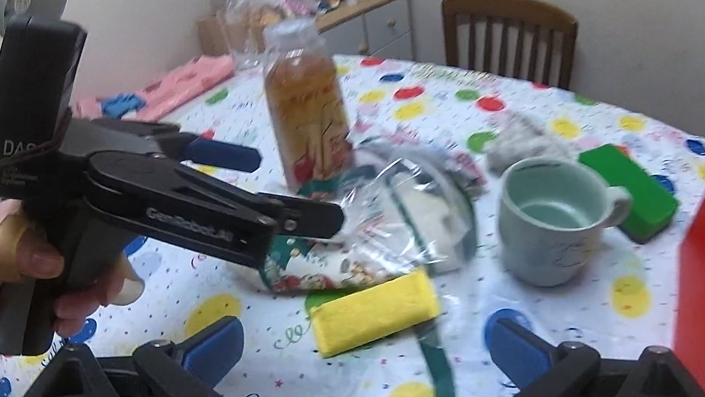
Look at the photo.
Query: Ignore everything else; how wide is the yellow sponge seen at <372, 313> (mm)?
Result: 36 mm
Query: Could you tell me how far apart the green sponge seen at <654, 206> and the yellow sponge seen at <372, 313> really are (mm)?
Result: 271 mm
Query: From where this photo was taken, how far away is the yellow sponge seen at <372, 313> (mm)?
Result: 267 mm
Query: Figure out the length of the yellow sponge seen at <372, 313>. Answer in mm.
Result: 89 mm
